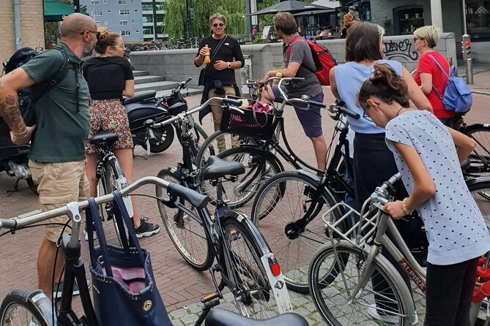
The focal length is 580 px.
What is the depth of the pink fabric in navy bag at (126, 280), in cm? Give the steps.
Edges: (113, 276), (145, 276)
Real size ≈ 14.7 cm
Size in the image = 145 - 113 = 32 px
Depth = focal length × real size / size in the image = 580 × 14.7 / 32 = 266.4 cm
